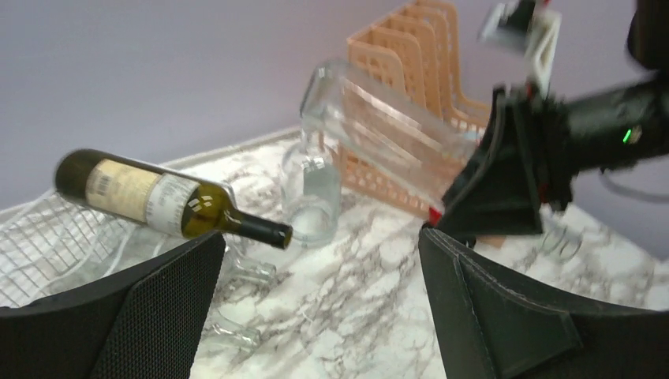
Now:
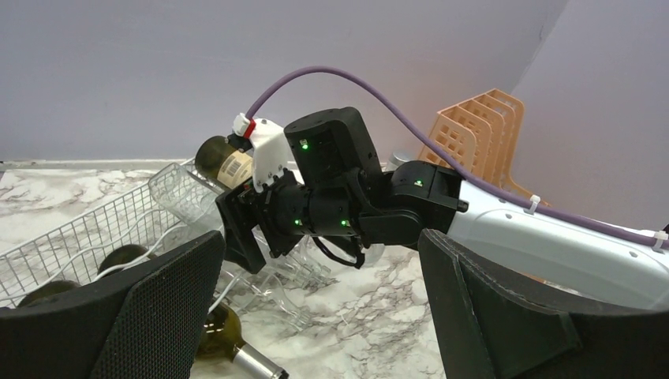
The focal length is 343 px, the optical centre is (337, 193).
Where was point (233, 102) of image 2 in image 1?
[110, 102]
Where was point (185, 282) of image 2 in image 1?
on the gripper
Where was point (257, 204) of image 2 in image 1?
moved
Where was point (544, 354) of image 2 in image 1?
on the gripper
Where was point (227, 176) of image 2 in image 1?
[99, 197]
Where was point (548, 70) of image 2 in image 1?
out of view
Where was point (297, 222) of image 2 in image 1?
moved
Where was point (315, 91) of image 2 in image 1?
[207, 60]
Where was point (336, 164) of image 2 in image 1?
moved
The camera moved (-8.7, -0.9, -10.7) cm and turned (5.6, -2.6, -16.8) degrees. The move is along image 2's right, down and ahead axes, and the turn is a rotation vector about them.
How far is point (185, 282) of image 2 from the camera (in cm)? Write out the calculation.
Same point in image 1: it moves with the camera, so can't triangulate
Depth by eye ≈ 10.9 cm
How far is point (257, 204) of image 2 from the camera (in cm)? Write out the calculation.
Same point in image 1: it moved, so can't triangulate
Depth by eye ≈ 37.1 cm
